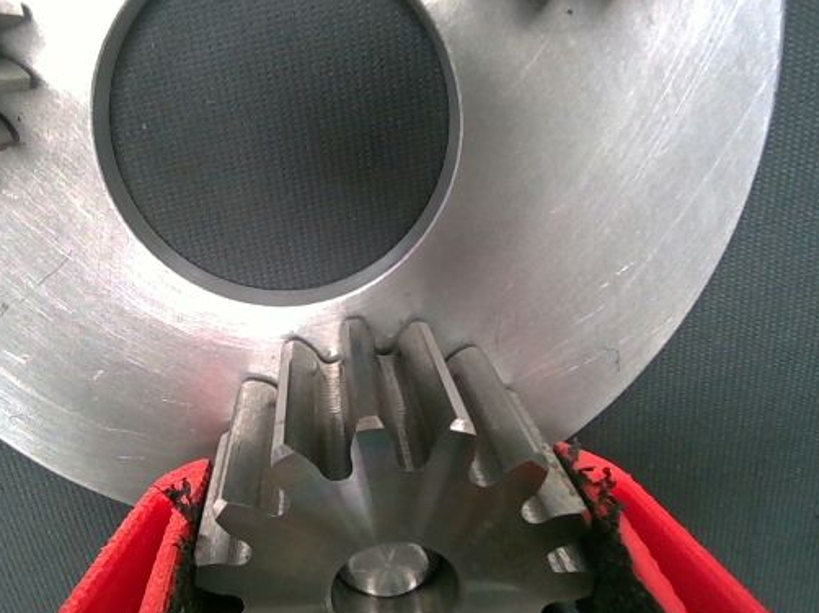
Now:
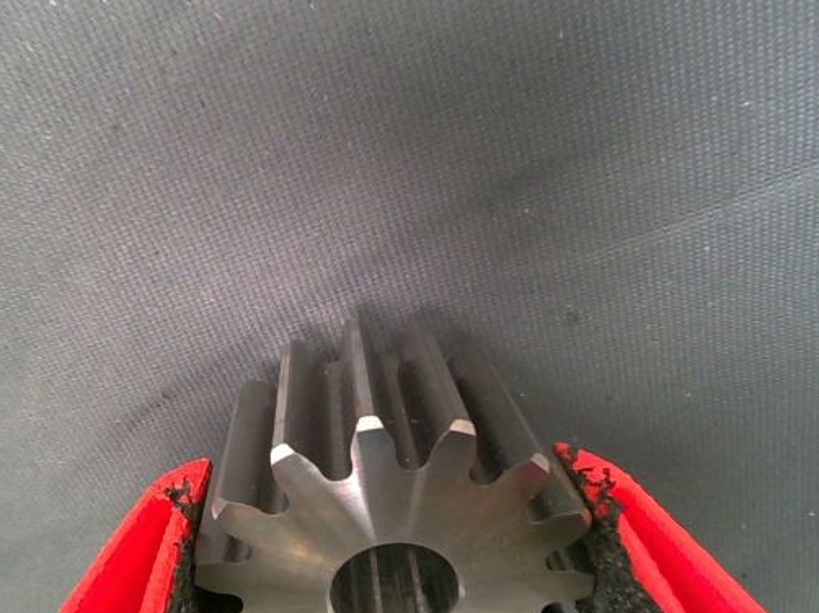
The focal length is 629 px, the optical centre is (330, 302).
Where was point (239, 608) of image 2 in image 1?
moved
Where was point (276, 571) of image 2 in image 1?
moved
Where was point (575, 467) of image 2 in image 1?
on the gripper
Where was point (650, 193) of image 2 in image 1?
out of view
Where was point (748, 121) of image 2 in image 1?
out of view
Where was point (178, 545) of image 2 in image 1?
on the gripper
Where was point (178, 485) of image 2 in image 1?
on the gripper
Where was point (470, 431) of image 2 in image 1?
on the gripper
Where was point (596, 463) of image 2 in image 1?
on the gripper
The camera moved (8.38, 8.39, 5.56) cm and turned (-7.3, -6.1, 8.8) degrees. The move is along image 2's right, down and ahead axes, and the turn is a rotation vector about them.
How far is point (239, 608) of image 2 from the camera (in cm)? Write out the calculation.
Match in image 1: it moved, so can't triangulate
Depth by eye: about 7.7 cm
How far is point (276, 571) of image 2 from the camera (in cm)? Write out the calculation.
Match in image 1: it moved, so can't triangulate
Depth by eye: about 7.4 cm
